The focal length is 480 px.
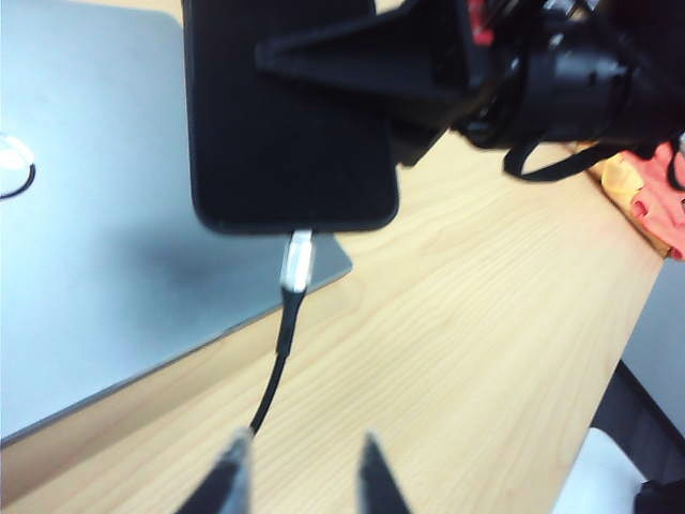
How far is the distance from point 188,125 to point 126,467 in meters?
0.137

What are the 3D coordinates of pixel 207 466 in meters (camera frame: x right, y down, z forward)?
(-0.063, 0.091, 0.213)

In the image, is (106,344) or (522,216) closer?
(106,344)

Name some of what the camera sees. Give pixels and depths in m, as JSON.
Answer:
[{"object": "thin flat black phone", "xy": [285, 107], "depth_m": 0.189}]

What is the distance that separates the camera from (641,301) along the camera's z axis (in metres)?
0.612

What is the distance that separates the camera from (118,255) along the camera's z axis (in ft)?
0.731

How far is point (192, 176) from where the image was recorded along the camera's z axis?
6.97 inches

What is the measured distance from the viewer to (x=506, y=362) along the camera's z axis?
0.380 meters

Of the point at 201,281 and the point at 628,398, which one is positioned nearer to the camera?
the point at 201,281

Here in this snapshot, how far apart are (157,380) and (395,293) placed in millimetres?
179

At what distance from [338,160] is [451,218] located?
0.283 meters

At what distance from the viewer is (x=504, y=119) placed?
0.690ft

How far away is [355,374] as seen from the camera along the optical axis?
0.289 metres

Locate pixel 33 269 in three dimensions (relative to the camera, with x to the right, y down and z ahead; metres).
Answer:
(-0.129, 0.004, 0.198)

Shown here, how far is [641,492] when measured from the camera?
381 mm

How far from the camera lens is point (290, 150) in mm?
186

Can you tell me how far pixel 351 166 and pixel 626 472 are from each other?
1.191ft
